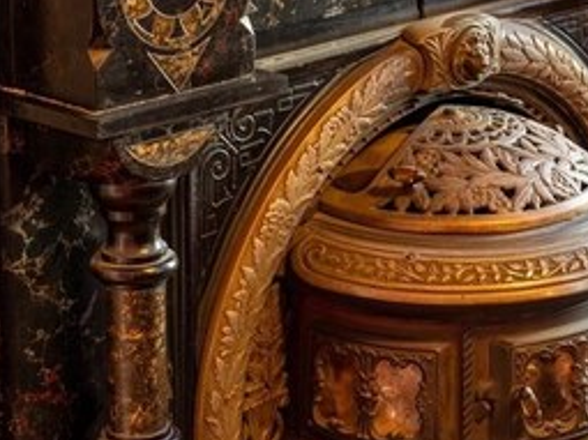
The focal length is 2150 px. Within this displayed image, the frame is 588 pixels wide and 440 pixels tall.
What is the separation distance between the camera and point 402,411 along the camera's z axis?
2454 millimetres

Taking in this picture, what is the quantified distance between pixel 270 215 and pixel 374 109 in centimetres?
19

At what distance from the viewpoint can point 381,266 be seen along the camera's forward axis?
7.96ft

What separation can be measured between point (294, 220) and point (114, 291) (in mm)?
317

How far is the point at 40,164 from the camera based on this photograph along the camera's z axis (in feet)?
7.25

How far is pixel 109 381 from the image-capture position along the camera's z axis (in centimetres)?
227

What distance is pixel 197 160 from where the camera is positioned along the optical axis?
2.16m

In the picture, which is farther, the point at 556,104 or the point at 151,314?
the point at 556,104

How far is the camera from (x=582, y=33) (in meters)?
2.85

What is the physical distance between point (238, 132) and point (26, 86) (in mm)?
344

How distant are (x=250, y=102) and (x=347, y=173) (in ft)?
1.38

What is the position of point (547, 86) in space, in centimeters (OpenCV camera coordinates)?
(32, -17, 274)

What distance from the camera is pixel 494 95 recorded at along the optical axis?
2726 millimetres

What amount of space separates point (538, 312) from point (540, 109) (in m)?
0.40

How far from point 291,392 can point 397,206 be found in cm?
25

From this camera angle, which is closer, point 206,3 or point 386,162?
point 206,3

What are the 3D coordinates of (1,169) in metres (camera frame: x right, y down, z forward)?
(-0.30, -0.05, 2.23)

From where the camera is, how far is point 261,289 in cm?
244

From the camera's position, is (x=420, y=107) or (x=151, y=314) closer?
(x=151, y=314)

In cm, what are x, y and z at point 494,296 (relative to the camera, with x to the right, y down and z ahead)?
(22, 8, 240)

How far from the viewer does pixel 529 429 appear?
8.10ft
